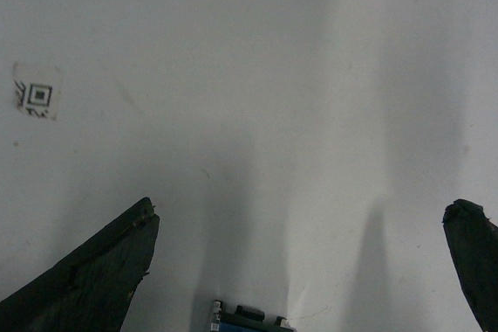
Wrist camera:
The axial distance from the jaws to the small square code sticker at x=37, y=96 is 3.7cm.
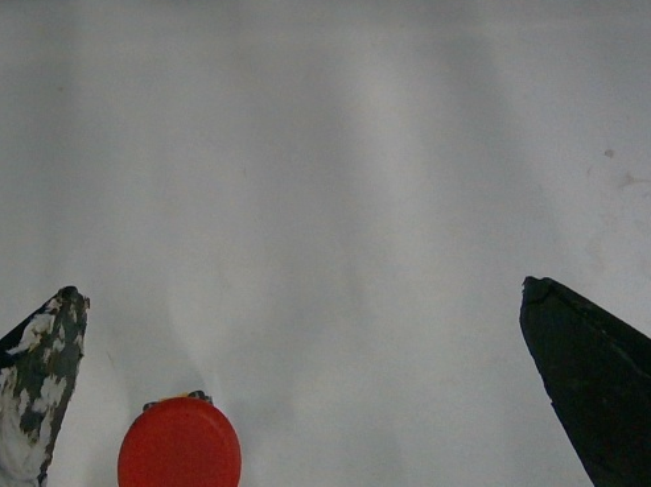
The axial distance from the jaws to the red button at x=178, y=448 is 2.0cm.
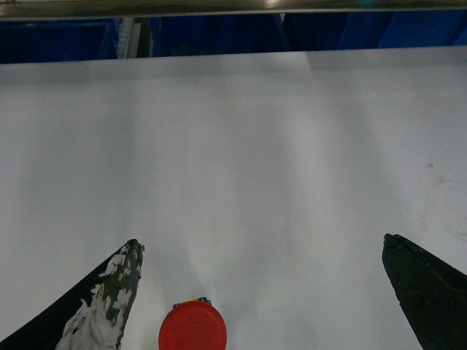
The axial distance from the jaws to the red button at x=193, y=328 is 2.1cm.
